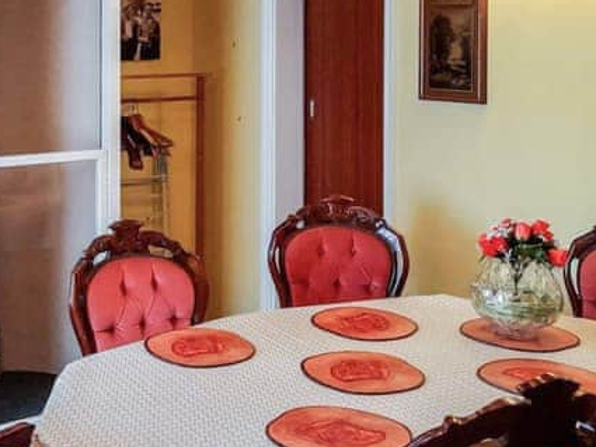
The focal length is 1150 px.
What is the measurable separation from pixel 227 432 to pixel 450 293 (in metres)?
2.22

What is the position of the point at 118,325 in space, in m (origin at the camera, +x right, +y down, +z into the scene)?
(-0.55, 0.31, 3.51)

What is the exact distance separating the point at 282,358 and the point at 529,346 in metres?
0.68

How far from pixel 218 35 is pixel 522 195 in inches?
77.5

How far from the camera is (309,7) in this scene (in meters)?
5.50

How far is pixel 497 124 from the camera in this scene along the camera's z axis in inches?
171

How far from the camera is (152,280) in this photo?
3583mm

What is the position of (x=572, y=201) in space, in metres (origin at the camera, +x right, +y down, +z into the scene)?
(0.97, -0.08, 4.10)

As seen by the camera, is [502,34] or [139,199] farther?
[139,199]

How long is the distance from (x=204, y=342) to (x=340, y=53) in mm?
2585

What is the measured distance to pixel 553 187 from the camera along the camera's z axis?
4161 millimetres

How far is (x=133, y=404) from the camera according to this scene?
2.68m

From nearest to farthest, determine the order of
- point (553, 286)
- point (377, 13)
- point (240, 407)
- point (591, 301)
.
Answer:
point (240, 407), point (553, 286), point (591, 301), point (377, 13)

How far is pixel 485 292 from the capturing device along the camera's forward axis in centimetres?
323

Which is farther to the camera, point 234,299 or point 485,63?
point 234,299

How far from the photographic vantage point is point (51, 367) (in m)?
4.51

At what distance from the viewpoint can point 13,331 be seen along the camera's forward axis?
4379 mm

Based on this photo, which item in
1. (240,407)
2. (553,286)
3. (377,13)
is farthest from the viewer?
(377,13)

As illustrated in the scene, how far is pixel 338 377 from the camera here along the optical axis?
287 cm

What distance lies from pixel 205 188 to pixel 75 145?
4.90ft

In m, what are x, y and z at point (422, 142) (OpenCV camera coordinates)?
(0.50, -0.33, 4.65)

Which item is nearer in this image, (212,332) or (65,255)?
(212,332)

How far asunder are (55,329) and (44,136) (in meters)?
0.78
